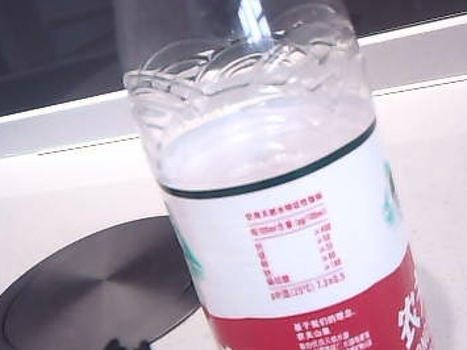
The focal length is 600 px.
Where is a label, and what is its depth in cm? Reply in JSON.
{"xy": [301, 266], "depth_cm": 14.8}
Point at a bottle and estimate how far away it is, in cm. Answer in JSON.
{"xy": [249, 92], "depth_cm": 14.2}
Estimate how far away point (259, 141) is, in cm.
14.2
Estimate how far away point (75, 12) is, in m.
0.688
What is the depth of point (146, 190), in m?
0.526
